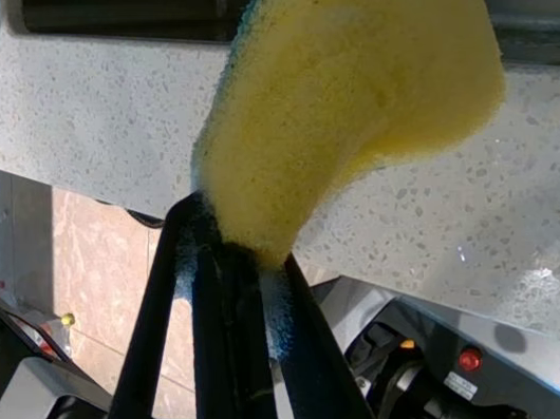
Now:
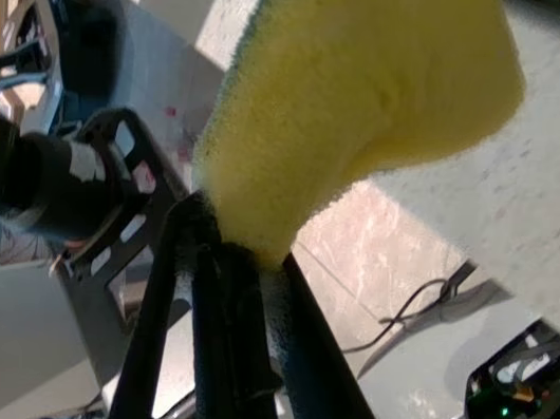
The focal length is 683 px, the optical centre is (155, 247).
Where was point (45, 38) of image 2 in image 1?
out of view
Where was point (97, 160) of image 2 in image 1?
out of view
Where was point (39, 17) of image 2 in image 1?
out of view
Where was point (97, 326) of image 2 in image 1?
out of view
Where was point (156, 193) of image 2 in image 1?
out of view
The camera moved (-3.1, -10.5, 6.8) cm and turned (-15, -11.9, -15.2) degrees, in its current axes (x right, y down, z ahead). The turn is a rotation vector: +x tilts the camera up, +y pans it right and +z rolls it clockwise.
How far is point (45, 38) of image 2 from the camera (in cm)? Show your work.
Match in image 1: out of view, so can't triangulate
Depth ≈ 239.1 cm
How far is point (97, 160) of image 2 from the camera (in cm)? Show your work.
Match in image 1: out of view, so can't triangulate
Depth ≈ 58.0 cm
